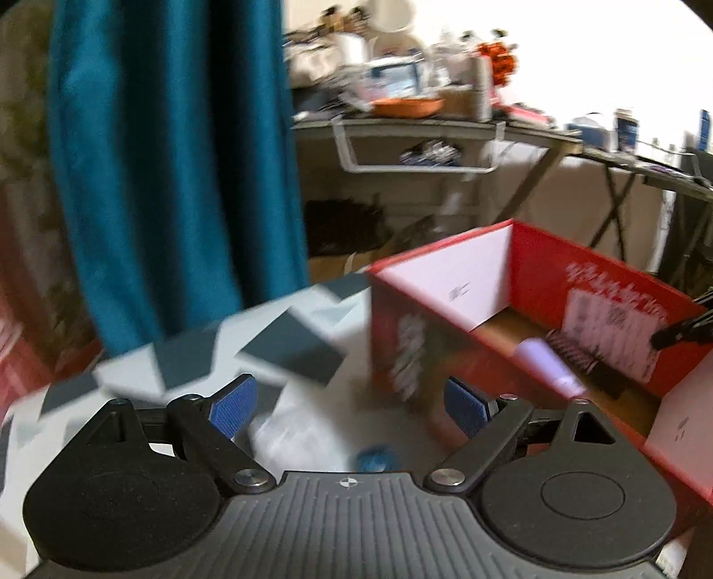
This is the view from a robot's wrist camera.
Is the box located at x=445, y=321 more distant from the camera than 10 cm? Reply YES or NO.

YES

What's the distance from my viewpoint to the blue cap located at x=374, y=458? Reply in plain English.

Looks like 23.6 cm.

For the spot at x=206, y=259 and the spot at x=485, y=414, which is farther from the camera? Reply in plain English.

The spot at x=206, y=259 is more distant.

How much distance separates the camera from the spot at x=387, y=435? Reply in plain English.

27.5 cm or so.

Where along the depth axis is the spot at x=435, y=213, counting from the camera? Reply in plain English.

It's 125.2 cm away.

Which sits in front relative to the camera, the spot at x=479, y=222 or the spot at x=497, y=264? Reply in plain English.

The spot at x=497, y=264 sits closer.

The blue cap located at x=374, y=458 and the spot at x=485, y=414: distance? Reply in plain English.

I'd say 16.3 cm.

What is the depth value of the spot at x=190, y=239? Reply in plain English.

Close to 38.2 cm.

